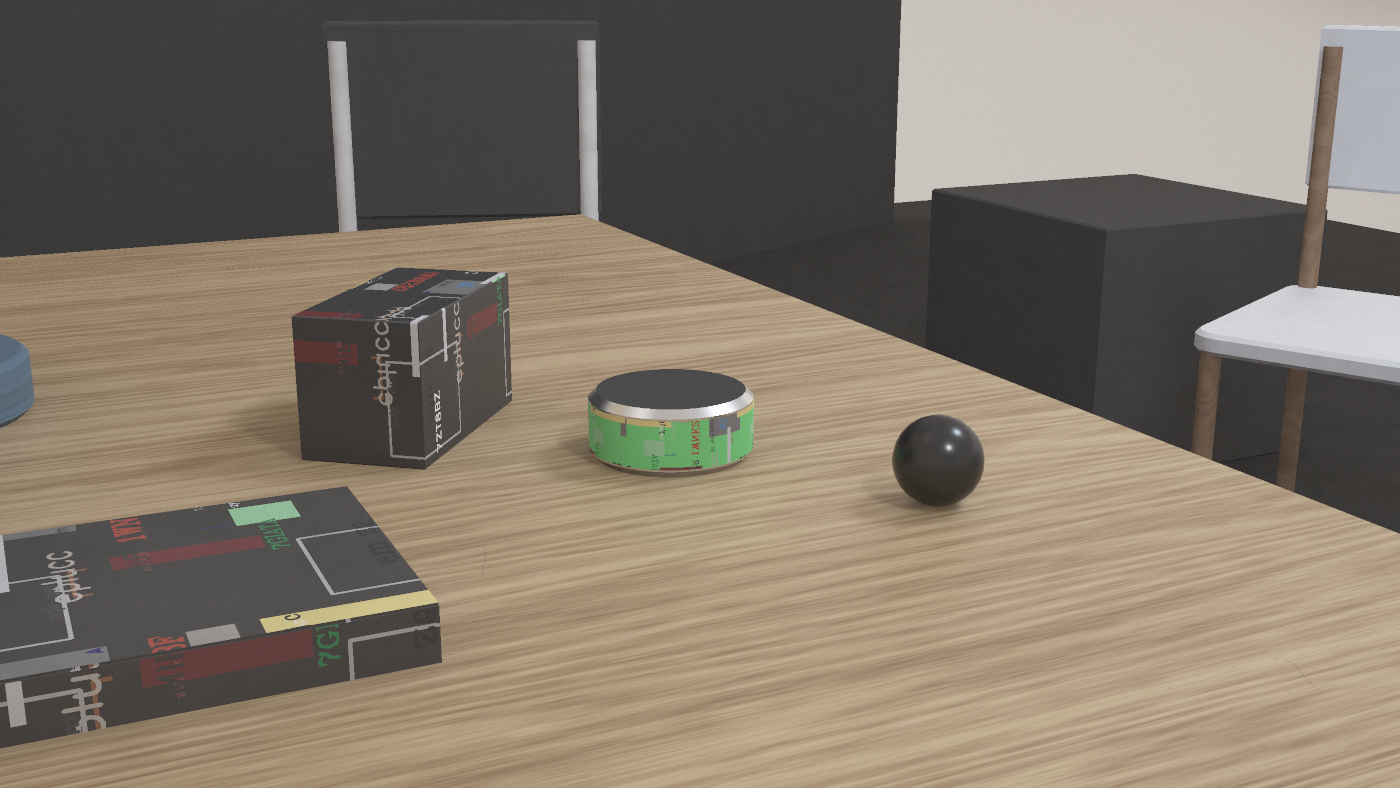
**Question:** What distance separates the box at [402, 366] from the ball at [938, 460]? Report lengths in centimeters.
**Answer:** Roughly 26.6 cm.

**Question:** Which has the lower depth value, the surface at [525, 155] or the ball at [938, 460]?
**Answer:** The ball at [938, 460].

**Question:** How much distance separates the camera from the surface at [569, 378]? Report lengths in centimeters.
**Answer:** Roughly 94.4 cm.

